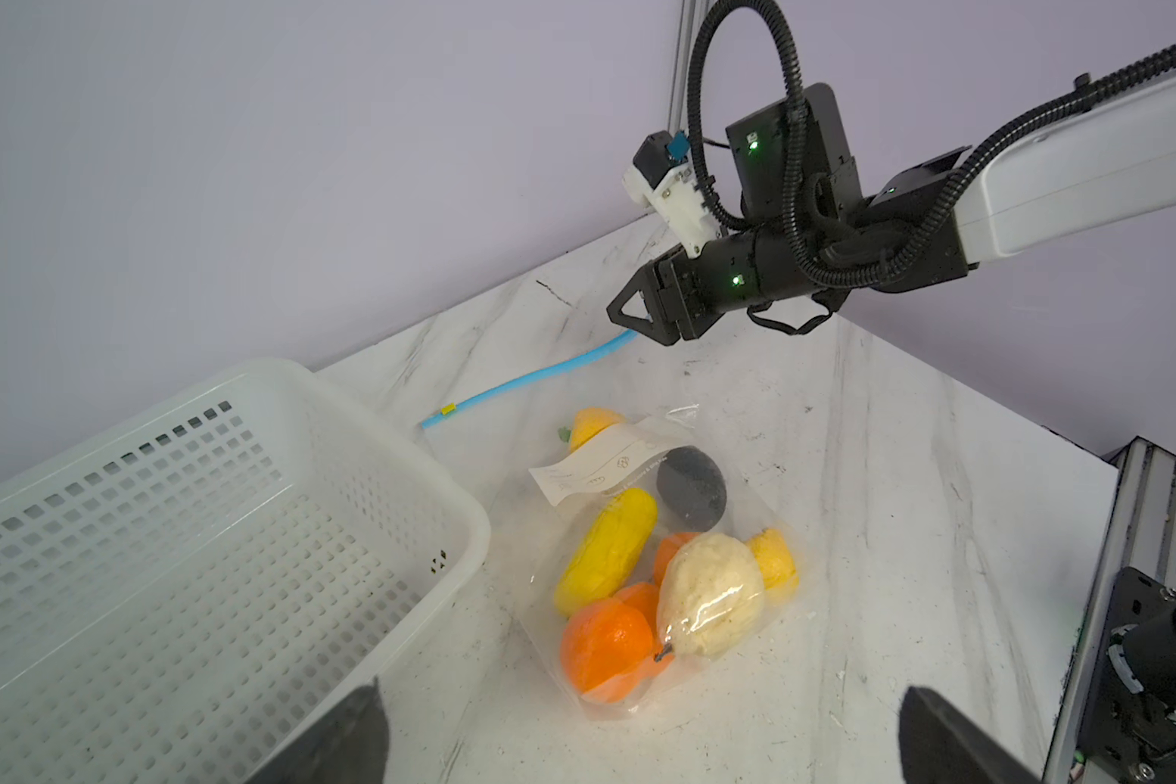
Question: Based on this photo, what's the distance between the white basket @ x=204, y=572 and the food @ x=608, y=553? Use centimeters.
Answer: 31.3 centimetres

Question: Estimate how far from the lens the white basket @ x=204, y=572 is. Use centimeters.
Answer: 39.4 centimetres

Question: Teleop here, how wide is the food @ x=608, y=553 so I can set the jaws? Use centimeters.
Answer: 4.4 centimetres

Question: what length is the food @ x=608, y=553
Use centimeters.
Answer: 11.3 centimetres

